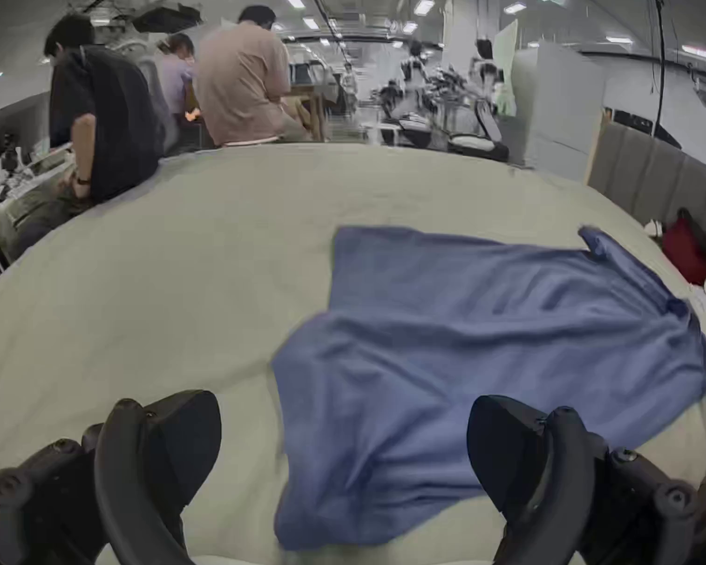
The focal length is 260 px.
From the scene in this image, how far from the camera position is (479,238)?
1.123ft

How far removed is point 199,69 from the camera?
2.827ft

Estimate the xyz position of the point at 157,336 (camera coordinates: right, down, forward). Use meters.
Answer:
(-0.183, 0.052, 0.202)

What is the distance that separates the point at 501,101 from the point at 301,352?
12.664 ft

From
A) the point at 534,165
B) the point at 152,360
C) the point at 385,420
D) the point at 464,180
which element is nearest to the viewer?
the point at 385,420

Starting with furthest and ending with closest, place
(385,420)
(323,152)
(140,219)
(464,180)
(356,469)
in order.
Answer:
(323,152) > (464,180) > (140,219) > (385,420) > (356,469)

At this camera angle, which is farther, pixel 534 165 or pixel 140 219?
pixel 534 165

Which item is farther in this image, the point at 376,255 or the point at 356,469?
the point at 376,255

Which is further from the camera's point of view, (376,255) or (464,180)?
(464,180)

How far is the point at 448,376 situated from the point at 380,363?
0.178 ft

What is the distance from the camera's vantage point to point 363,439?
15.1 cm

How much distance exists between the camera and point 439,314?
0.236m

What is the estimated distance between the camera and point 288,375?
7.36 inches

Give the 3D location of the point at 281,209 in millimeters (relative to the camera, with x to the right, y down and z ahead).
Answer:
(-117, -119, 412)

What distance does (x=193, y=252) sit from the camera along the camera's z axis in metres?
0.312

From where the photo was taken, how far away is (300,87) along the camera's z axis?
1420 mm

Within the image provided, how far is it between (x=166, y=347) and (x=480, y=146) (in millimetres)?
3110

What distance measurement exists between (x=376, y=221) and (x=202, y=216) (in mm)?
293

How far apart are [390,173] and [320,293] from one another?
44.8cm

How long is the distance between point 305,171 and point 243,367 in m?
0.528

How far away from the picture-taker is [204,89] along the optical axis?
3.000 feet

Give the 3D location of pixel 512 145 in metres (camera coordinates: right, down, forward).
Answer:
(2.082, -1.757, 2.754)

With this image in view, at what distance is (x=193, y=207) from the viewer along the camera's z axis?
43.0cm
